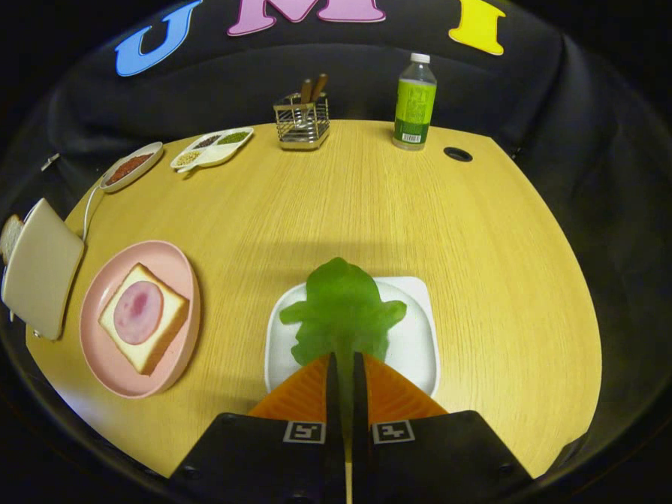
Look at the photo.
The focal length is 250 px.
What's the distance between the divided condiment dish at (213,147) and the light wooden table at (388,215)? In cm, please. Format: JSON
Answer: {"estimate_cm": 39.1}
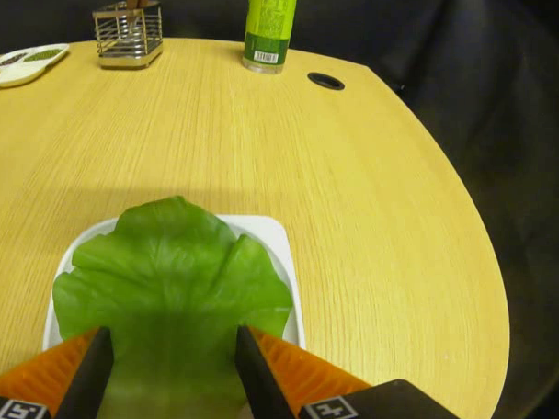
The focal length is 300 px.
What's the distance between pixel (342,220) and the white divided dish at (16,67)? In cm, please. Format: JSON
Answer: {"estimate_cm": 50.4}
